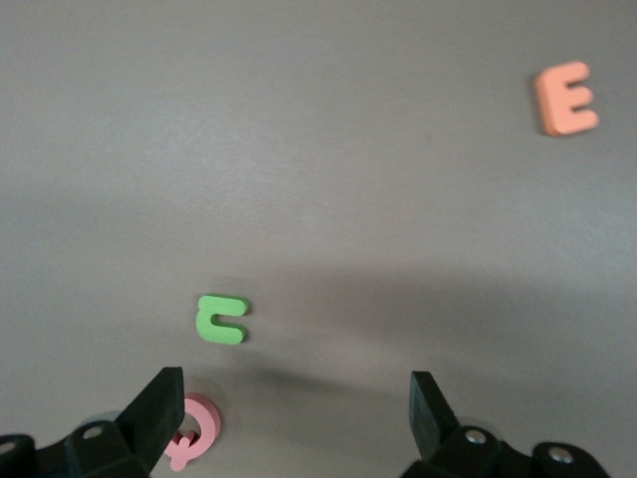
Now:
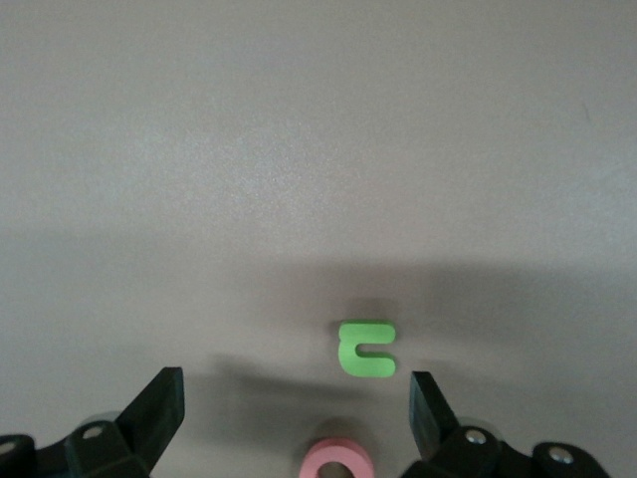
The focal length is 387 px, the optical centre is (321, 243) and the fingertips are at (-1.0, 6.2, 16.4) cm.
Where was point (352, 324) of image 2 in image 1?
[211, 296]
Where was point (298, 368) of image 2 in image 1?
[162, 330]
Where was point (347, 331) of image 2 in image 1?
[205, 302]
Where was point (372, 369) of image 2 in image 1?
[223, 337]
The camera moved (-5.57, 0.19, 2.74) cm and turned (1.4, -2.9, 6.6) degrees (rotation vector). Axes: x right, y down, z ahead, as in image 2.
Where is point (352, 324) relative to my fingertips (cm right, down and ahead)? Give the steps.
Same point in image 1: (211, 296)
Lens distortion: small
Without the rotation = (211, 296) rotated by (-1.4, 2.9, -6.6) degrees = (239, 316)
Parallax in x = 239 - 352 = -113 px
Pixels from centre = 239 - 321 = -82 px
Depth = (focal length * move right - pixels from centre * move ahead) / parallax = (387 * (-5.57) - (-82) * 2.74) / (-113) = (-2155.59 - (-224.68)) / (-113) = -1930.91 / (-113) = 17.1 cm
Right of the camera = (x - centre x) * depth / focal length = (352 - 321) * 17.1 / 387 = 1.4 cm
Down from the camera = (y - centre y) * depth / focal length = (324 - 243) * 17.1 / 387 = 3.6 cm
Offset = (right, down, depth) - fingertips = (1.4, 3.6, 17.1) - (-1.0, 6.2, 16.4) = (2.4, -2.6, 0.7) cm
Between the fingers? no
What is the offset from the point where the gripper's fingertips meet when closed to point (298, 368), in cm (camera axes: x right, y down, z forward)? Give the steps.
Same point in image 1: (162, 330)
Lens distortion: small
Without the rotation = (162, 330) rotated by (-1.4, 2.9, -6.6) degrees = (195, 355)
Parallax in x = 195 - 298 = -103 px
Pixels from centre = 195 - 321 = -126 px
Depth = (focal length * move right - pixels from centre * move ahead) / parallax = (387 * (-5.57) - (-126) * 2.74) / (-103) = (-2155.59 - (-345.24)) / (-103) = -1810.35 / (-103) = 17.6 cm
Right of the camera = (x - centre x) * depth / focal length = (298 - 321) * 17.6 / 387 = -1.0 cm
Down from the camera = (y - centre y) * depth / focal length = (368 - 243) * 17.6 / 387 = 5.7 cm
Offset = (right, down, depth) - fingertips = (-1.0, 5.7, 17.6) - (-1.0, 6.2, 16.4) = (0.0, -0.5, 1.2) cm
Between the fingers? maybe
